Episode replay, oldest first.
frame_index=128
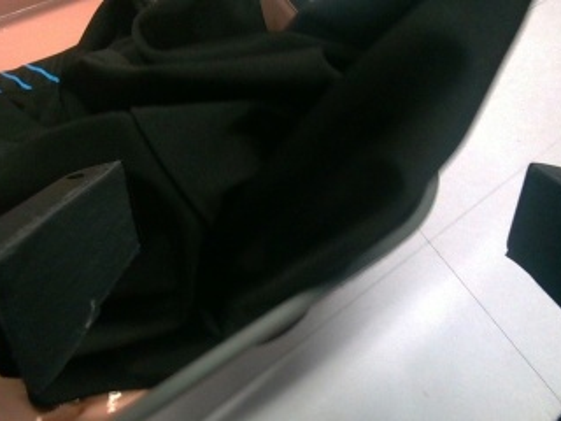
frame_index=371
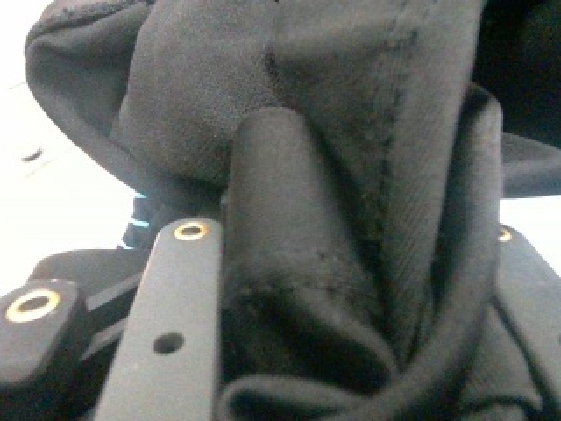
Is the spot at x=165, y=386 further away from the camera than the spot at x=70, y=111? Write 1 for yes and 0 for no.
0
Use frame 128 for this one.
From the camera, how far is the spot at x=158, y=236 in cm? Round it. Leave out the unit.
10
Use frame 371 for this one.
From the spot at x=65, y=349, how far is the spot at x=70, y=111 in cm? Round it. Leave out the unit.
10
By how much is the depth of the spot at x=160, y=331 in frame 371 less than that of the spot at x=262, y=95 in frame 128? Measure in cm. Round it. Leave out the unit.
5
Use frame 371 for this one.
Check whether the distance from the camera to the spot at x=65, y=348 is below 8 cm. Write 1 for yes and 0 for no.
1
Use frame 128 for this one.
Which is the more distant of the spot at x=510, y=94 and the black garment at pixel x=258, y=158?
spot at x=510, y=94
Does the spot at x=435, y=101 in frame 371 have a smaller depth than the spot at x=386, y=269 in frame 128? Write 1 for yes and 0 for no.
1
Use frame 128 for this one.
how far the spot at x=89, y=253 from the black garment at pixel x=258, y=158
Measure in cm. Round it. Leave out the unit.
5
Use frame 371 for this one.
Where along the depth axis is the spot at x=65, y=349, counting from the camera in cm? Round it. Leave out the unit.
6
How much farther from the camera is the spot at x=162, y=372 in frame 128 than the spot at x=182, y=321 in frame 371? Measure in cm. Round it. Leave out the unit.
9
